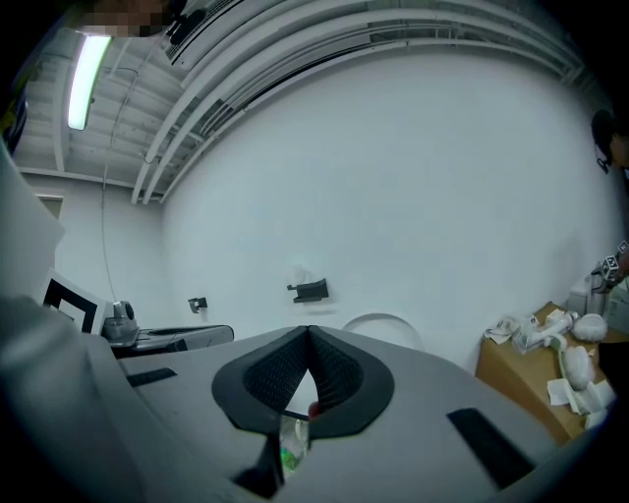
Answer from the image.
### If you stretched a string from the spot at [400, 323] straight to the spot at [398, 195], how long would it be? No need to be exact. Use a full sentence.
The segment joining the spot at [400, 323] and the spot at [398, 195] has a length of 0.51 meters.

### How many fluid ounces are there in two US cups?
16 US fluid ounces

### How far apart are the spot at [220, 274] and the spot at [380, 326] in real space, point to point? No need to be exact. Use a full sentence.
The straight-line distance between the spot at [220, 274] and the spot at [380, 326] is 1.08 meters.

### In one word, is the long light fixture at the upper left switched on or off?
On

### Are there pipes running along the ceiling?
Yes, several pipes run along the ceiling.

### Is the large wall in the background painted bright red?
No, the large wall in the background is white.

